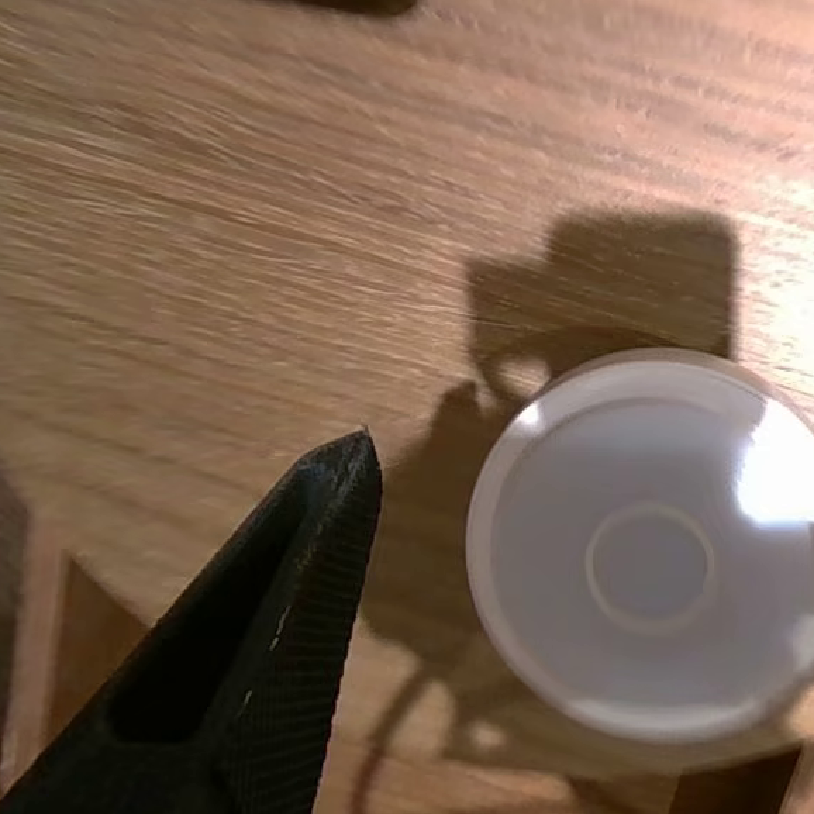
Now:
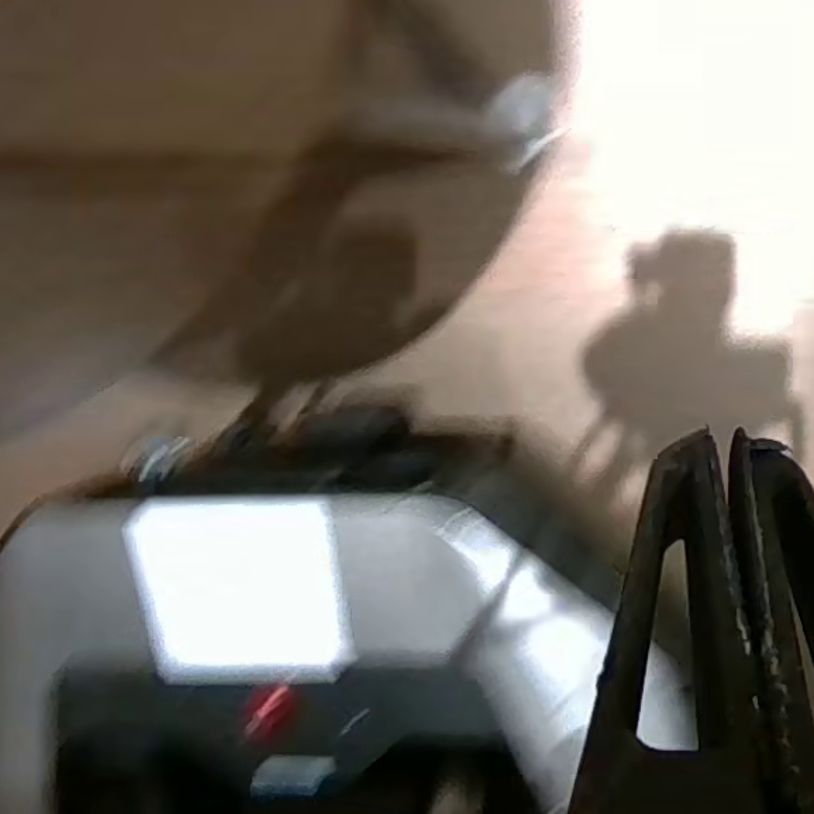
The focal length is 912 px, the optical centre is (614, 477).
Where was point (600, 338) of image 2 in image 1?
out of view
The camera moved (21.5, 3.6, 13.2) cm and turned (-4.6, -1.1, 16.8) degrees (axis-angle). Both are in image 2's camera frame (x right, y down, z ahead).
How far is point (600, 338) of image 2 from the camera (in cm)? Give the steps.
In image 1: out of view, so can't triangulate
Estimated depth ≈ 66.7 cm
